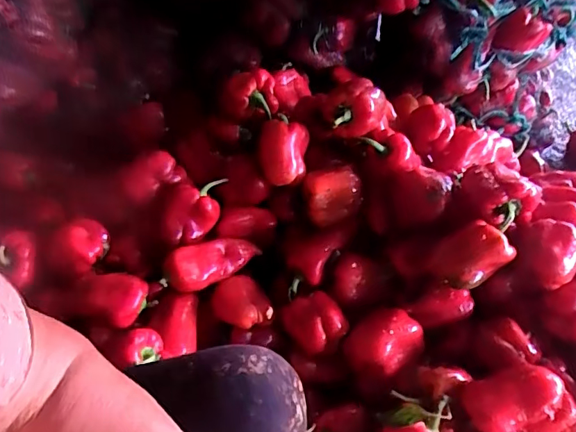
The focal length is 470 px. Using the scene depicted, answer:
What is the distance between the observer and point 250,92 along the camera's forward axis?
0.92 m

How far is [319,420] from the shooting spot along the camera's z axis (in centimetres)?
69.2

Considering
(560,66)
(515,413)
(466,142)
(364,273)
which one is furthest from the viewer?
(560,66)

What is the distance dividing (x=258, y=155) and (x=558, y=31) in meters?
0.71

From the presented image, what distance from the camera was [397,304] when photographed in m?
0.74

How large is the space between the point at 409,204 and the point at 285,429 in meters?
0.47

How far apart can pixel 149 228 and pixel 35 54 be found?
0.34m

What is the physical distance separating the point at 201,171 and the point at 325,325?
37.4cm

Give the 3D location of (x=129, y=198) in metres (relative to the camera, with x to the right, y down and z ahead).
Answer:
(-0.268, -0.029, 0.800)

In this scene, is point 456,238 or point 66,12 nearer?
point 456,238

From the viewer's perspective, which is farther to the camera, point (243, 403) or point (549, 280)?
point (549, 280)

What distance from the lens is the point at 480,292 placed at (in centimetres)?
74.7

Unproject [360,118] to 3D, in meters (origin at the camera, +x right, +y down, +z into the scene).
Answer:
(0.121, -0.163, 0.792)

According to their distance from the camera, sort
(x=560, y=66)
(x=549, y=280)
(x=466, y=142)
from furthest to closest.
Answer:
1. (x=560, y=66)
2. (x=466, y=142)
3. (x=549, y=280)

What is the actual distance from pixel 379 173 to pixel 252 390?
20.57 inches

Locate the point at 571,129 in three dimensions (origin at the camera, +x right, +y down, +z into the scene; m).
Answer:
(0.845, -0.258, 1.413)

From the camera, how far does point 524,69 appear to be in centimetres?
103.4

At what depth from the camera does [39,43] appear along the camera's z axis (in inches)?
30.30

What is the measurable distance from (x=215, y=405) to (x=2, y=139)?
673 millimetres

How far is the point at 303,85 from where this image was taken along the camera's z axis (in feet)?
3.21

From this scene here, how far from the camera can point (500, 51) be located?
981 mm

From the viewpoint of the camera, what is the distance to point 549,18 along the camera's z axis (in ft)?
3.21

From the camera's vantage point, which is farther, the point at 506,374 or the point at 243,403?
the point at 506,374
